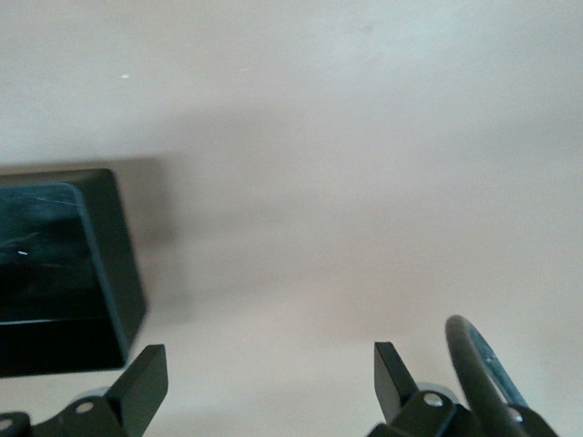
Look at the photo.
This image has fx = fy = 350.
### How much farther than point (84, 252) is point (201, 349) from the camera?
9.0 cm

### Give me the range from the camera to point (376, 140).
43.7 cm

### What's the camera depth reading for point (415, 304)?
52.9 cm

